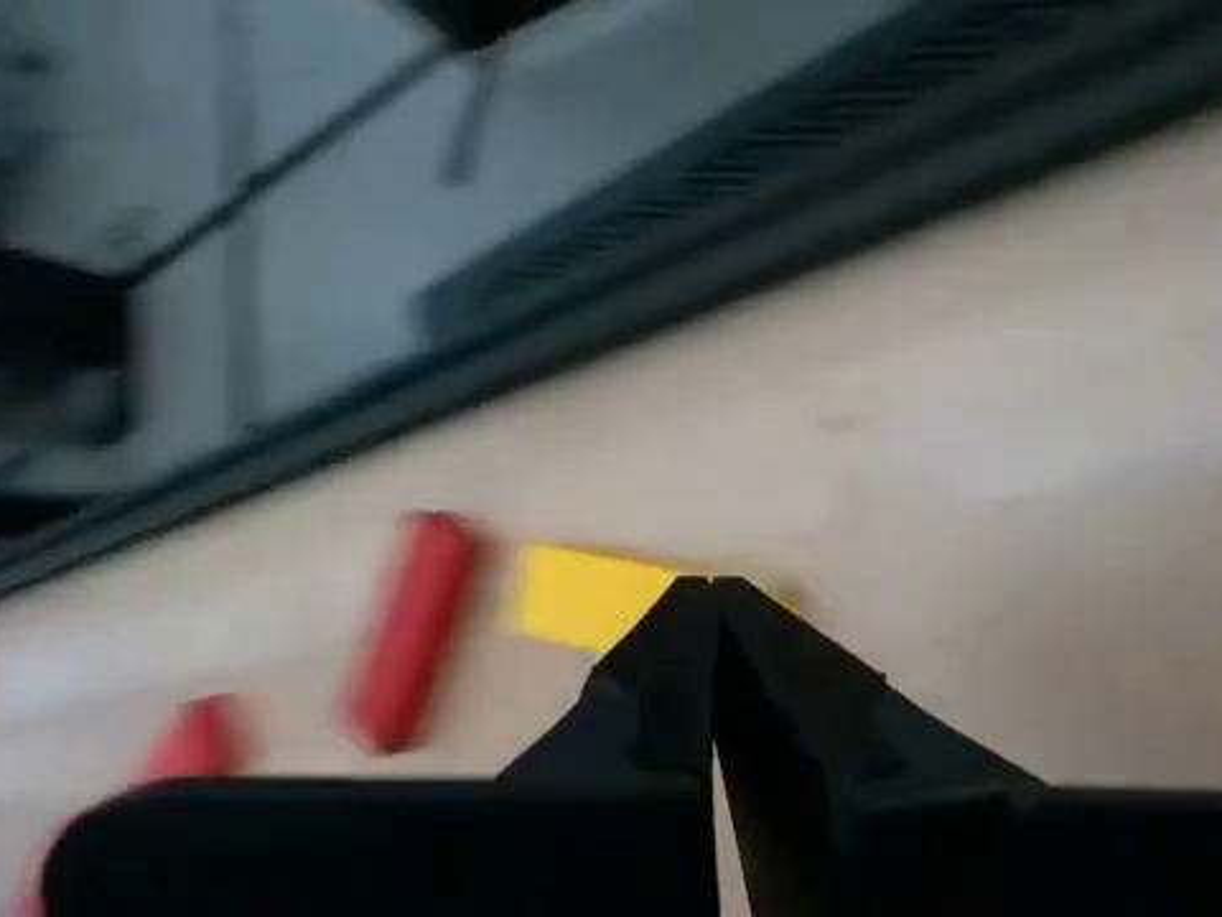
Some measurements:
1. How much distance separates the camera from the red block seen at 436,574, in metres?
Close to 0.264 m.
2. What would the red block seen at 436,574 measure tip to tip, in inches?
Somewhere around 3.2 in.
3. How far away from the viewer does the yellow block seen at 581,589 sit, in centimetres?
It's roughly 23.0 cm from the lens.
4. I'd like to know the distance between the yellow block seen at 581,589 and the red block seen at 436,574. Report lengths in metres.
Close to 0.059 m.
